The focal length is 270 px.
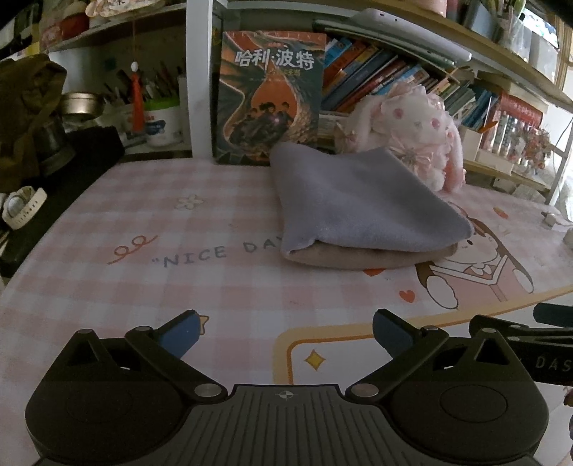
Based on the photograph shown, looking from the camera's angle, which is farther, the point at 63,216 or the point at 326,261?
the point at 63,216

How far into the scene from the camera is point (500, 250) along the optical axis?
0.297 meters

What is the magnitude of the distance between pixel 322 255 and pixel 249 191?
0.169m

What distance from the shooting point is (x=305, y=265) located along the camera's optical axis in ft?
0.831

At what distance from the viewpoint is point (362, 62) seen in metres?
0.411

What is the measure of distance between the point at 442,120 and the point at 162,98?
1.787 feet

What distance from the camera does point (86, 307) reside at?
0.620 ft

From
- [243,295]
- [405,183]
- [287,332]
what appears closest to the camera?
[287,332]

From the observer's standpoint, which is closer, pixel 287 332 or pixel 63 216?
pixel 287 332

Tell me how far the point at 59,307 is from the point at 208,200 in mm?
222

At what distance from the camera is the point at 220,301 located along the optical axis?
0.213m

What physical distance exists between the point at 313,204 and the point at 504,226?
0.372 meters

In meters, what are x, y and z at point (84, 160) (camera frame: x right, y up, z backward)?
(-0.353, 0.152, -0.350)

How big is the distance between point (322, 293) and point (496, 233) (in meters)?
0.324

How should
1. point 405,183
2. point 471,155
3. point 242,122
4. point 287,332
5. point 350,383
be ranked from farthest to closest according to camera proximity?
point 471,155 → point 242,122 → point 405,183 → point 287,332 → point 350,383

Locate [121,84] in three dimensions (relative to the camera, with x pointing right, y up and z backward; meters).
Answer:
(-0.413, 0.405, -0.481)

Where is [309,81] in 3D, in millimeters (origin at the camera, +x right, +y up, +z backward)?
(33, 247, -345)

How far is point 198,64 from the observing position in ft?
1.110

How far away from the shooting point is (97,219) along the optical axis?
0.289 metres

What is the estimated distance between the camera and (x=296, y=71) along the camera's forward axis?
0.340 metres

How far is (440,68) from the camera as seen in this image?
0.364 meters

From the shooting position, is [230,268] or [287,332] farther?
[230,268]
